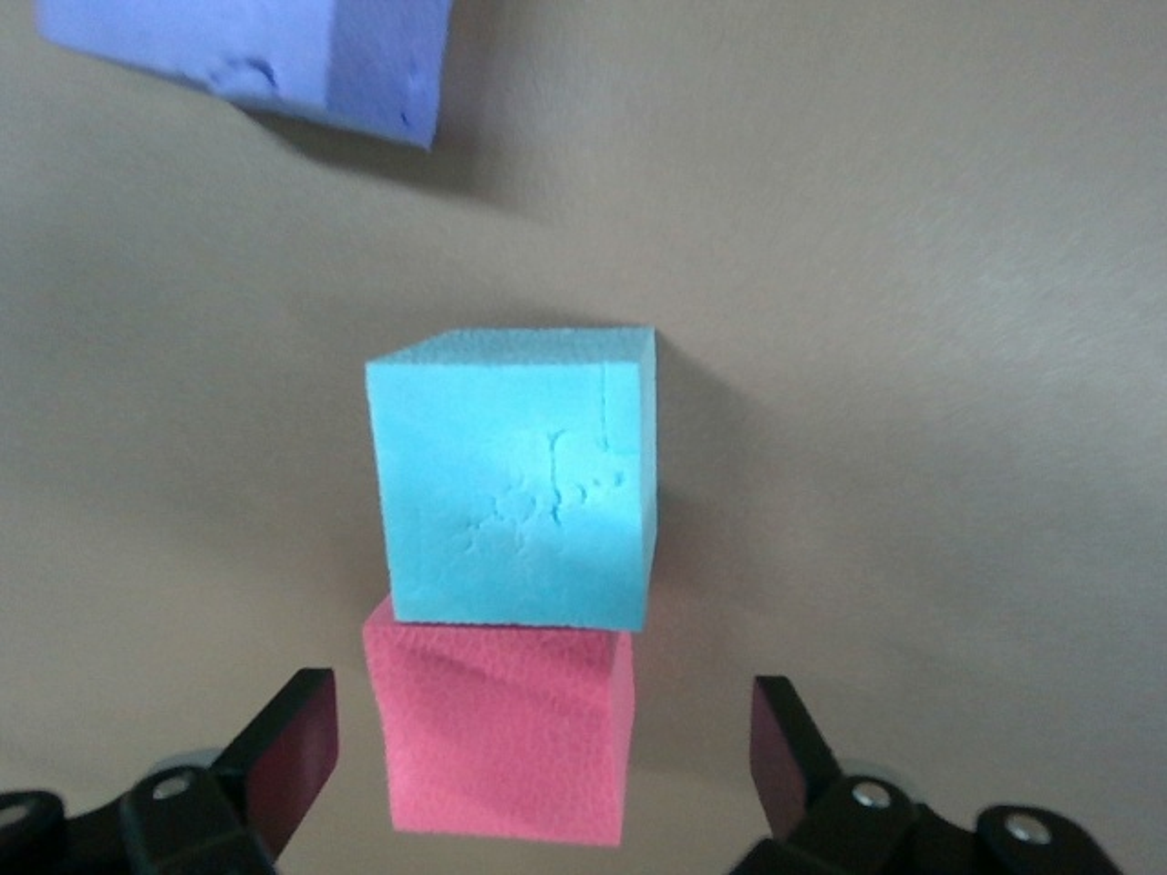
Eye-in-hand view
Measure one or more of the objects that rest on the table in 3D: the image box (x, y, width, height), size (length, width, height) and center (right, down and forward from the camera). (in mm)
light blue foam cube: [367, 328, 289, 303], [60, 57, 63], [-10, 4, 178] mm

